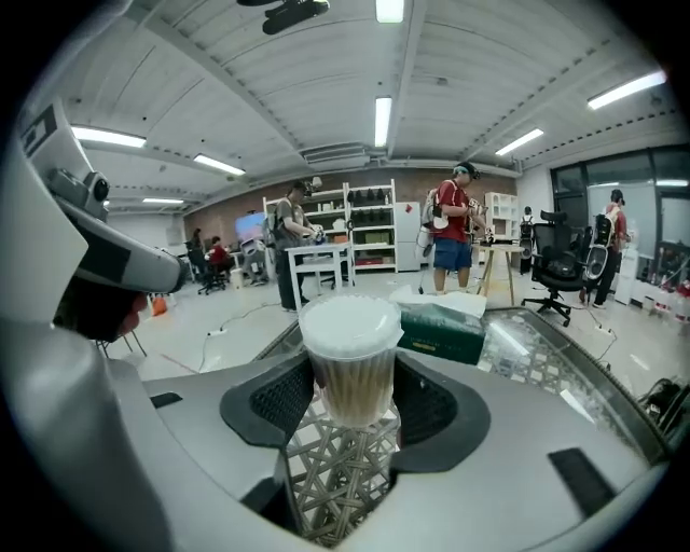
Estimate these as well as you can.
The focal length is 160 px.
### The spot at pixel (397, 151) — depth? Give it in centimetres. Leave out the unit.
319.8

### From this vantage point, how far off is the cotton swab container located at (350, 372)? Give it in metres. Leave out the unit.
0.066

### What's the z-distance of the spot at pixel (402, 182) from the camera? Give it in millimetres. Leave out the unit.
3550

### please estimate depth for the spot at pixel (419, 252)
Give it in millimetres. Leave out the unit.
1769

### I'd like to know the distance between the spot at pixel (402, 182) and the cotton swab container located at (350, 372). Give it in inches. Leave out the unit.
170.8

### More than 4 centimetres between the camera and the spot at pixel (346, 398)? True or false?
True.

